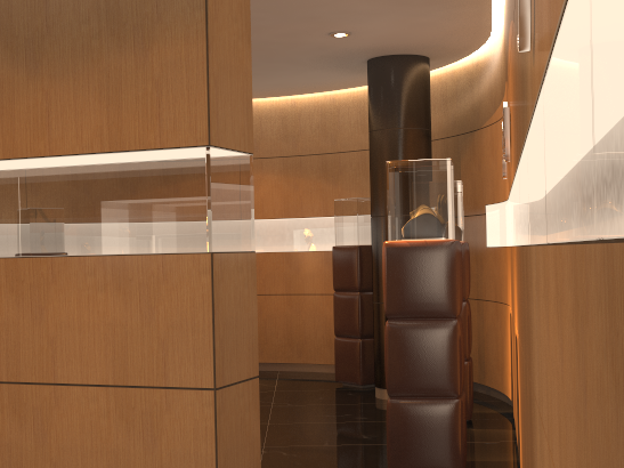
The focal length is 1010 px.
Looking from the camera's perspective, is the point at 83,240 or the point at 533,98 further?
the point at 83,240

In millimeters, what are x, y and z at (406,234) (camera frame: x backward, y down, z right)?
(-6321, 4, 590)

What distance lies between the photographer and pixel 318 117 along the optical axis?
39.5 ft

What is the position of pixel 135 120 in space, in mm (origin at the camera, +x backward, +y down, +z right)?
(-3932, -441, -689)

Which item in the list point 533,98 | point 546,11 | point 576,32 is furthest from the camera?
point 533,98

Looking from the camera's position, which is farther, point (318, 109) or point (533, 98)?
point (318, 109)

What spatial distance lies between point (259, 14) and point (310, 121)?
4.20 metres

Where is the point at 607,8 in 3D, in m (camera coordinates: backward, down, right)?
(-1.14, -0.25, 0.33)

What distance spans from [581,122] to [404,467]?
5030 millimetres

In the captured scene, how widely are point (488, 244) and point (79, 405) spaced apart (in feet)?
20.7

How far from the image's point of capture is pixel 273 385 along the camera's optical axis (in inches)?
433

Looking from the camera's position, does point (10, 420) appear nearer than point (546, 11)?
No

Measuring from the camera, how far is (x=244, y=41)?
414 centimetres

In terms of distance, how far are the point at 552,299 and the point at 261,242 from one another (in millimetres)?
10143

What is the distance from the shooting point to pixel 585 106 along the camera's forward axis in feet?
4.67

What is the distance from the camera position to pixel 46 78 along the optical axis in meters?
4.08

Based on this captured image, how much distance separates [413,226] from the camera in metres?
6.31

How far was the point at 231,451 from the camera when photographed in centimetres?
390

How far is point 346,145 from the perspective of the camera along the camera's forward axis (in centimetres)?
1183

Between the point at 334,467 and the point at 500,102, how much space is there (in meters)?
3.97

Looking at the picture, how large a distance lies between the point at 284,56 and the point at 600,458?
28.4 ft

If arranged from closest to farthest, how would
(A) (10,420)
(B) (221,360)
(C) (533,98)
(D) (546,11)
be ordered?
(D) (546,11)
(C) (533,98)
(B) (221,360)
(A) (10,420)

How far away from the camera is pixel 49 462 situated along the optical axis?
4.06m
